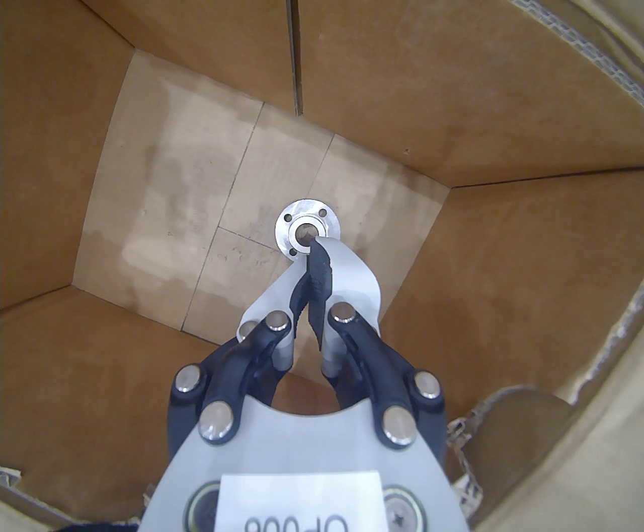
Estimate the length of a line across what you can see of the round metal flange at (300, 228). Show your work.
Physical span: about 5.4 cm
Edge pixels: (276, 240), (333, 212)
Span in pixels = sqrt((333 - 276)^2 + (240 - 212)^2) = 64 px
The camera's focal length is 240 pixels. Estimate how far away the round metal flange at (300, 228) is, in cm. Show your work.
Depth = focal length * physical span / span in pixels = 240 * 5.4 / 64 = 20.2 cm
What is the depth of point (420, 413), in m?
0.06
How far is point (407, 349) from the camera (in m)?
0.18
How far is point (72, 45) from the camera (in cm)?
13.3
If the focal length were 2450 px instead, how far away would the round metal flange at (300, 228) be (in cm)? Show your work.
Depth = focal length * physical span / span in pixels = 2450 * 5.4 / 64 = 206.7 cm
